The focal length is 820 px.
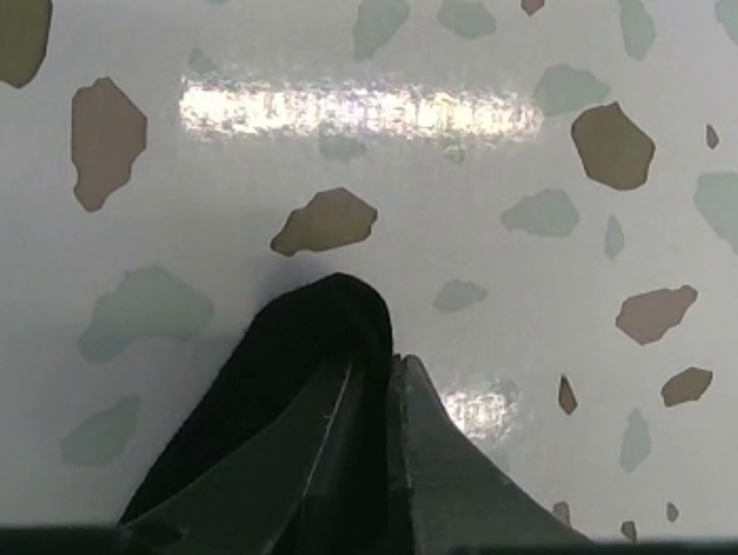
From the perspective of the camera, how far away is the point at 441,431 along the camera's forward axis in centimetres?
10.5

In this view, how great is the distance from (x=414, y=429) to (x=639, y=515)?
4.12 inches

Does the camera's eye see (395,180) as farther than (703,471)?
No

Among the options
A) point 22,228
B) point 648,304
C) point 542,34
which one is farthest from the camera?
point 648,304

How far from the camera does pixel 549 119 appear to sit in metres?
0.158

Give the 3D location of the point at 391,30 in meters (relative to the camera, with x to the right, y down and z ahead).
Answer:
(0.004, -0.044, 0.145)

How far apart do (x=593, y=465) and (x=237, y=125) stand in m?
0.105

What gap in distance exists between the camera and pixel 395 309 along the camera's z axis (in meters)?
0.156

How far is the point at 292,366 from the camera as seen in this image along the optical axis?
14.8 cm

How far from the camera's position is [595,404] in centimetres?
17.5

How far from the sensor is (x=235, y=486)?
0.088 metres

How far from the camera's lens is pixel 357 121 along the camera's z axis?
147mm

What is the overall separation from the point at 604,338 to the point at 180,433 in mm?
88

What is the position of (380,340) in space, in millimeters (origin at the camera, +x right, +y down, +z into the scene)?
(2, 12, 153)

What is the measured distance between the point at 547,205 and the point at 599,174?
0.014 m

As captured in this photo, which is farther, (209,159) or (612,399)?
(612,399)

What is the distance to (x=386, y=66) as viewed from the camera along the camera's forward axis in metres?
0.146

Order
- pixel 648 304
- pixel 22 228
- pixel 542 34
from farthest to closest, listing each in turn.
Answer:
pixel 648 304 > pixel 542 34 > pixel 22 228

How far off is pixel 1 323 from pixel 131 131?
3.7 cm

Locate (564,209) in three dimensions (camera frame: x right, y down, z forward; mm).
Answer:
(39, -14, 163)

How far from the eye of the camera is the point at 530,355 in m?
0.168

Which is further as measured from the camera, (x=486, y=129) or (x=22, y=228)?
(x=486, y=129)

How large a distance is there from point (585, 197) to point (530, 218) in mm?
13
